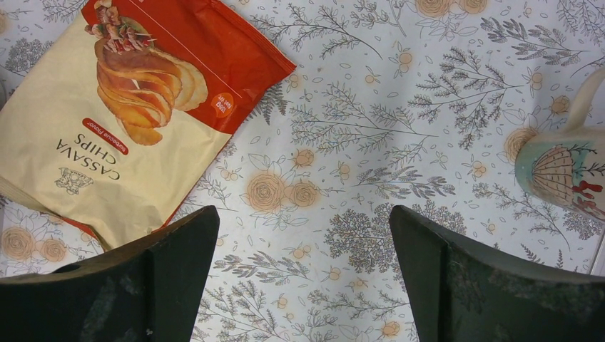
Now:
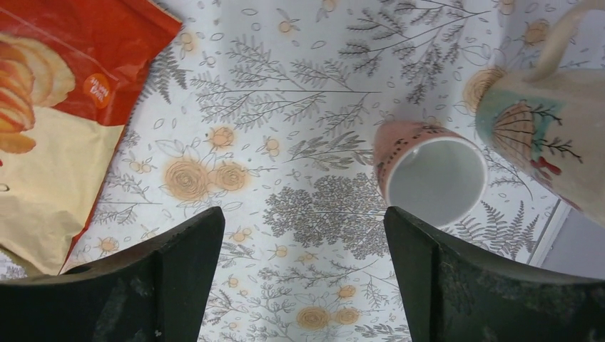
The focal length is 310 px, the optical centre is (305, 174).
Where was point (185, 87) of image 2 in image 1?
[284, 113]
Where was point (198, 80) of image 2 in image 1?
[296, 110]
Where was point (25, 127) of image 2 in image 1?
[159, 125]
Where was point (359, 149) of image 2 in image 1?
[417, 183]
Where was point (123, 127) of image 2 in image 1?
[230, 136]
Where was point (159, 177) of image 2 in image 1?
[242, 186]
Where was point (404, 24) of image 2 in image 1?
[459, 87]
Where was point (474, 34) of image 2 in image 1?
[512, 101]
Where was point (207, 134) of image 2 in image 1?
[292, 153]
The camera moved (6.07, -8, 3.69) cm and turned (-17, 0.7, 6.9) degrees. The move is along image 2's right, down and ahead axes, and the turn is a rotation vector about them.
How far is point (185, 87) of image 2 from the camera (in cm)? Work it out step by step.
In image 1: (284, 113)
Lens distortion: small
With the camera's turn undone = (284, 113) rotated by (17, -0.7, -6.9) degrees = (264, 12)
Parallax in x = 264 − 185 = 79 px
Pixels from centre = 264 − 305 = -41 px
Depth = (focal length × move right − pixels from centre × move ahead) / parallax = (310 × 6.07 − (-41) × 3.69) / 79 = (1881.7 − (-151.29)) / 79 = 2032.99 / 79 = 25.7 cm
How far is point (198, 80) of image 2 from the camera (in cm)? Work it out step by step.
In image 1: (296, 110)
Lens distortion: small
With the camera's turn undone = (296, 110) rotated by (17, -0.7, -6.9) degrees = (276, 7)
Parallax in x = 276 − 198 = 78 px
Pixels from centre = 276 − 305 = -29 px
Depth = (focal length × move right − pixels from centre × move ahead) / parallax = (310 × 6.07 − (-29) × 3.69) / 78 = (1881.7 − (-107.01)) / 78 = 1988.71 / 78 = 25.5 cm
